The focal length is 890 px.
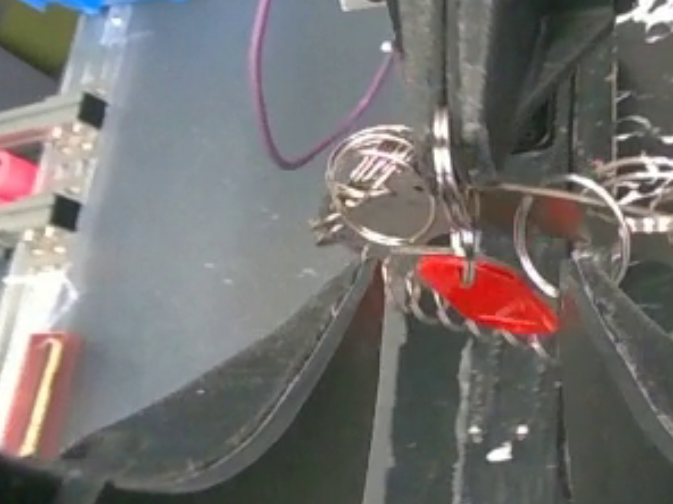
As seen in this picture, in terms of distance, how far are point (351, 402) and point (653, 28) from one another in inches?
20.96

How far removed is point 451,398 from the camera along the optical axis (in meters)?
0.587

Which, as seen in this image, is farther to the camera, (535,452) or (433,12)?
(535,452)

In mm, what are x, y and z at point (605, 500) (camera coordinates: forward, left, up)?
(100, -30, -28)

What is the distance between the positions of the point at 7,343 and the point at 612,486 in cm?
86.5

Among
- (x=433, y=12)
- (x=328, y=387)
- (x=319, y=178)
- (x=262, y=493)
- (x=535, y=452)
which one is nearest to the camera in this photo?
(x=262, y=493)

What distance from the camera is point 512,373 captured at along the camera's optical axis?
0.569 m

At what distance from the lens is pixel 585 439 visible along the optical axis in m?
0.117

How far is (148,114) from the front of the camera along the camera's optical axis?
34.72 inches

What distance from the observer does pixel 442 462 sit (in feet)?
1.894

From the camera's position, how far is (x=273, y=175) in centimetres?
75.2

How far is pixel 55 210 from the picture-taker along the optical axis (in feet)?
2.902

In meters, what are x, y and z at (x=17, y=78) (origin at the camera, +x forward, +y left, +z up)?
(2.308, 0.779, 0.434)

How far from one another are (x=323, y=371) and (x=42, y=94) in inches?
95.45

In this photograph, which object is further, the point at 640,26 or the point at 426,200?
the point at 640,26

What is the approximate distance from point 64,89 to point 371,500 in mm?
591

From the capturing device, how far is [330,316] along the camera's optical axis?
115 millimetres

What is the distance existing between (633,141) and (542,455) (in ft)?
0.678

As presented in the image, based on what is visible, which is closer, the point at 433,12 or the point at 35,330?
the point at 433,12

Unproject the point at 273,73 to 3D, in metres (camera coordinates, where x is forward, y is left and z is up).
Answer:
(0.793, 0.054, 0.158)

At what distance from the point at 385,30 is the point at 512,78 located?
1.904ft

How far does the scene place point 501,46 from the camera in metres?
0.158

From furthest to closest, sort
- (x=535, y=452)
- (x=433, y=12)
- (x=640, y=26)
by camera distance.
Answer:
(x=640, y=26) → (x=535, y=452) → (x=433, y=12)
